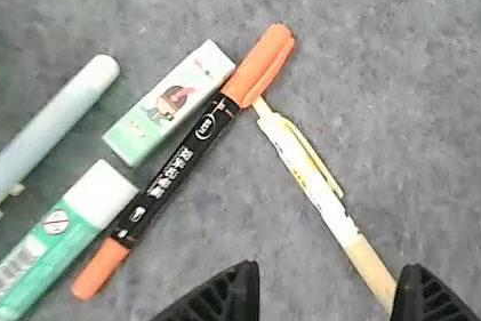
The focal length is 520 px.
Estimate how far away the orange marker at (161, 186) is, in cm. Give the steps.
Actual size ≈ 14.2 cm
Opposite edges: (74, 294), (289, 31)
Size in pixels = √((289 - 74)² + (294 - 31)²) = 340 px
Depth = focal length · actual size / size in pixels = 520 · 14.2 / 340 = 21.7 cm
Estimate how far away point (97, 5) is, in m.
0.222
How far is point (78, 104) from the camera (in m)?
0.212
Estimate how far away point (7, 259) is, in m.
0.201
